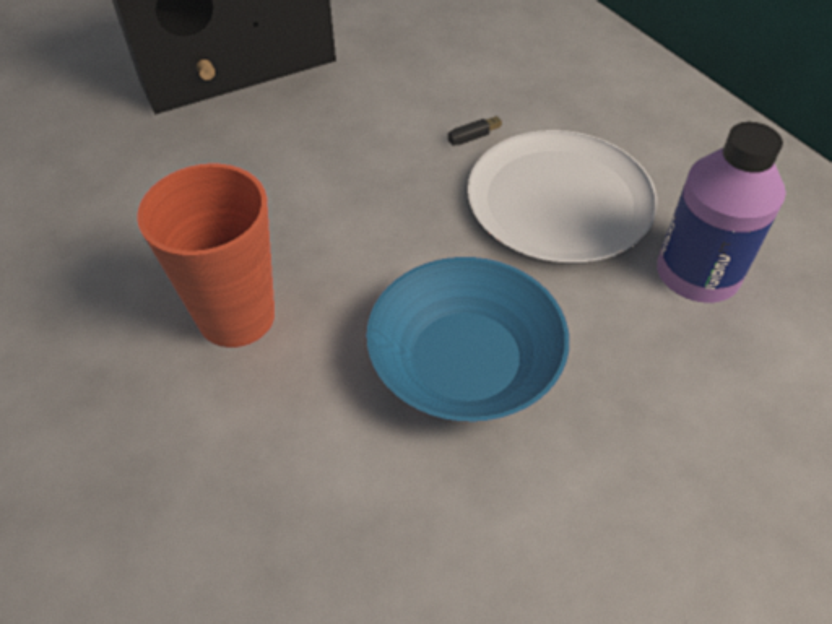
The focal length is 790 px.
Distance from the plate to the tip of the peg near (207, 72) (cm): 1
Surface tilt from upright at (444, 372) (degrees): 90
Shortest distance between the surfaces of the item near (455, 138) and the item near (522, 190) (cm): 2
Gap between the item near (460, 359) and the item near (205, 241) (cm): 7
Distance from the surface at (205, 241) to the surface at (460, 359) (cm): 18
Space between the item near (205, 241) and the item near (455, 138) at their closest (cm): 20
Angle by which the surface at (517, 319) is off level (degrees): 43
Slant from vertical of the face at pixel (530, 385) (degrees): 46
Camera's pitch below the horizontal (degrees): 53
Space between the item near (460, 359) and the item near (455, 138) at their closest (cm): 14
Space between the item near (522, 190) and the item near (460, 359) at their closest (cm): 4
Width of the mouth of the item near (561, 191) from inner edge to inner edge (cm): 13
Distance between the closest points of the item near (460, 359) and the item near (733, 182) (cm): 9
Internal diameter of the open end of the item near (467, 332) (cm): 12
